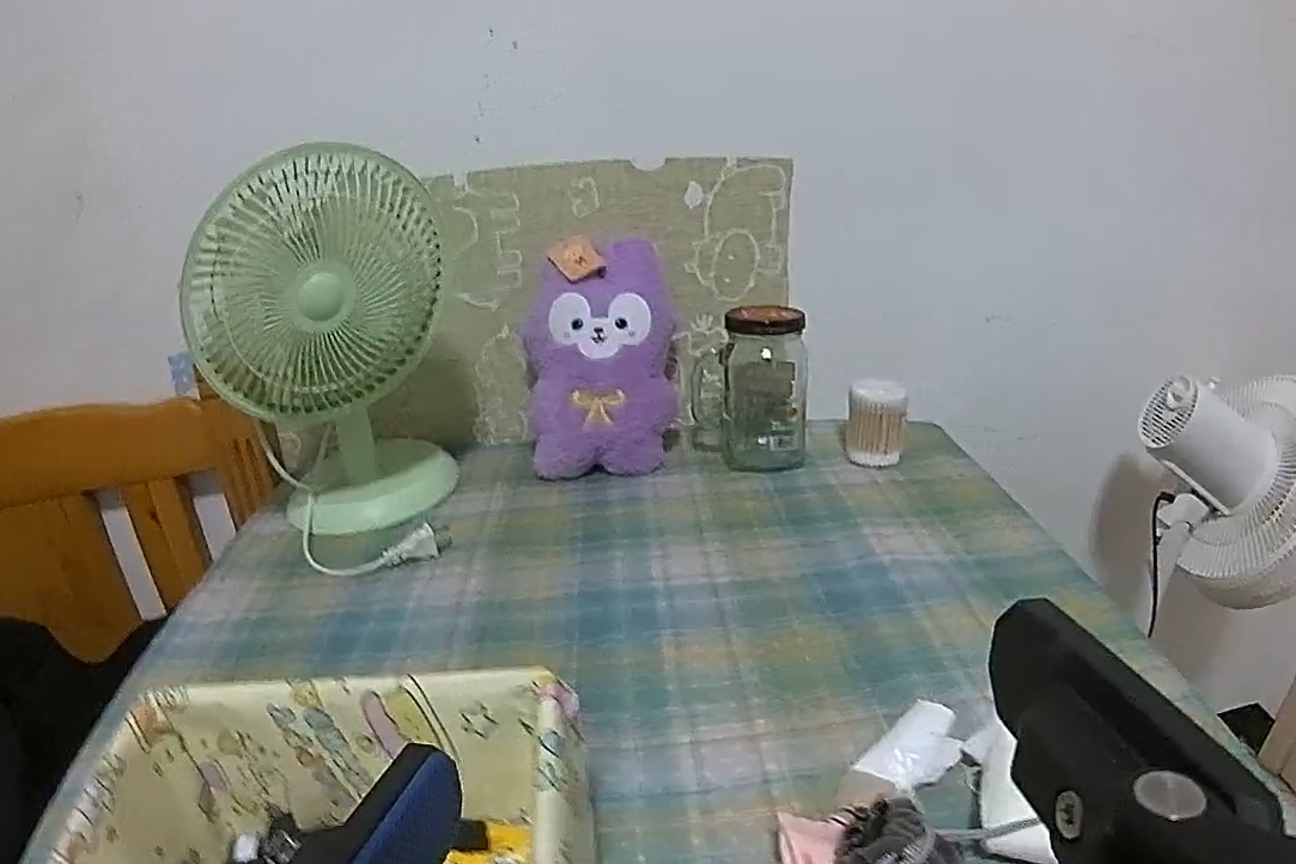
Operator: To carry something from the green desk fan at (311, 306) over to the white floor fan at (1257, 486), which direction in the camera image does the arm travel, right or left?
a. left
b. right
Robot: b
Operator: A curtain drawn across the picture starting from the left side would cover which first, the green desk fan at (311, 306) or the white floor fan at (1257, 486)?
a. the white floor fan
b. the green desk fan
Robot: b
